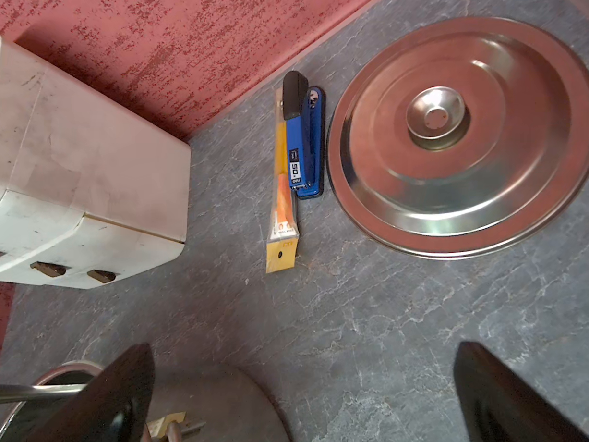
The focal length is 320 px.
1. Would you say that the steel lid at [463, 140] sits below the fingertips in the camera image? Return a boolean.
False.
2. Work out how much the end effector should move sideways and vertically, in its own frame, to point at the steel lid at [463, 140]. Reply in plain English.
Move the gripper 0.158 meters to the right and 0.022 meters down.
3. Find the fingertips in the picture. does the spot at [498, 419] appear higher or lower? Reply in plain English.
The spot at [498, 419] is lower in the picture.
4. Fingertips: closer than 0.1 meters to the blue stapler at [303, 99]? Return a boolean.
false
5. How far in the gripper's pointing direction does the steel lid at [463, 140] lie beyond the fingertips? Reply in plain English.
That'd be 0.238 meters.
